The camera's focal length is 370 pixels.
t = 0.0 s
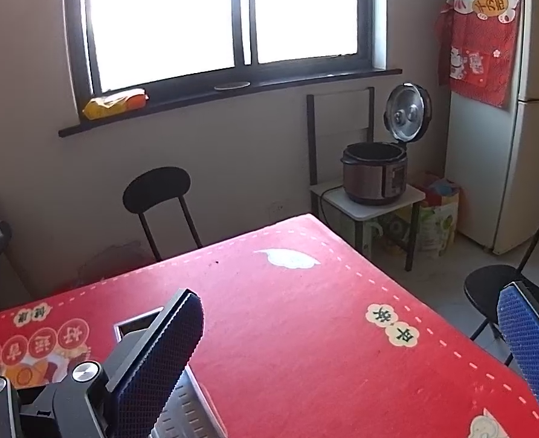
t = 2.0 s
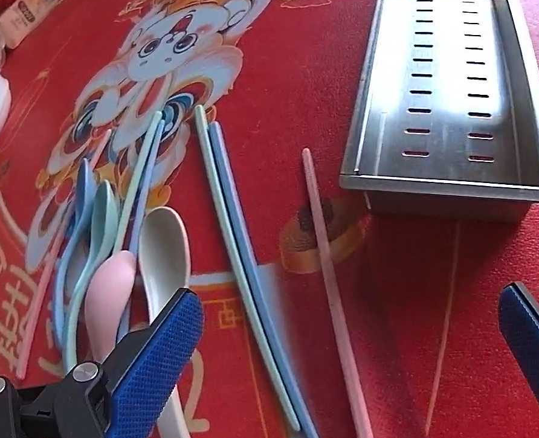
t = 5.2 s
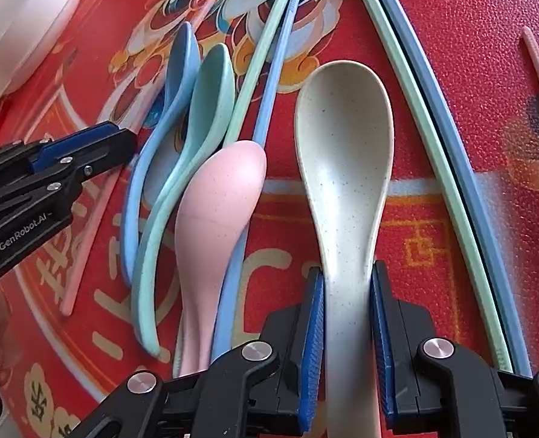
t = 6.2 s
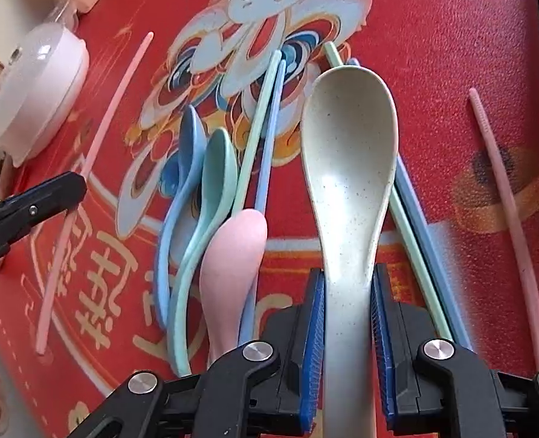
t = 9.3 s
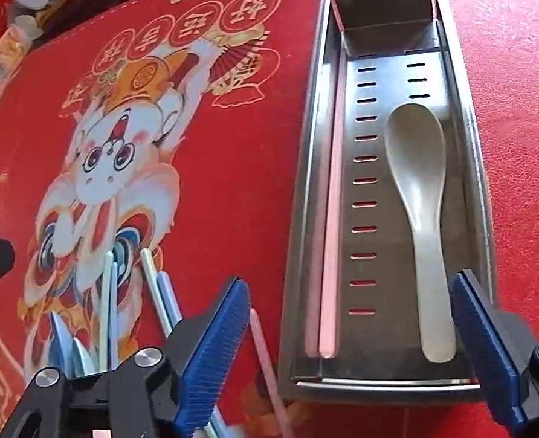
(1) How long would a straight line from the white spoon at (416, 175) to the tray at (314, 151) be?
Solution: 0.06 m.
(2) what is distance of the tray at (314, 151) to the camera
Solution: 0.20 m.
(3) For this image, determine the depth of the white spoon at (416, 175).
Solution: 0.20 m.
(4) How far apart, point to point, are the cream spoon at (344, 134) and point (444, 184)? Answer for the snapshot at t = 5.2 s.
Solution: 0.04 m.
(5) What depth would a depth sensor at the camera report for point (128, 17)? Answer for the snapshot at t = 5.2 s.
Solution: 0.29 m.
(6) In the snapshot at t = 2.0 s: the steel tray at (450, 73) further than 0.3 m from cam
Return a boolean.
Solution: False
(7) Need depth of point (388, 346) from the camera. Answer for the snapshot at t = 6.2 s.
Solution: 0.08 m.
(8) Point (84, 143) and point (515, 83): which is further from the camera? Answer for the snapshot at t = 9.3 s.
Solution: Point (84, 143).
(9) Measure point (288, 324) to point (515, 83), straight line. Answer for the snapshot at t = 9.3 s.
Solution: 0.22 m.
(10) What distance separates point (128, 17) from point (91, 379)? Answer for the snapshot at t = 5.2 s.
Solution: 0.29 m.
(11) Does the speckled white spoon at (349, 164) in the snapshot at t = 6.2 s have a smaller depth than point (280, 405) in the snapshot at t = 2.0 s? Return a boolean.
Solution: True
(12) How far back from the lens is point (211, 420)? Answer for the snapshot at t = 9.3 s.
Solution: 0.20 m.
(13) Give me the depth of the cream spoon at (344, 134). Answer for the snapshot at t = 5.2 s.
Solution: 0.13 m.
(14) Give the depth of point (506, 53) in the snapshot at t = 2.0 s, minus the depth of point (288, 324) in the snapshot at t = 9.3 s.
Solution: 0.03 m.
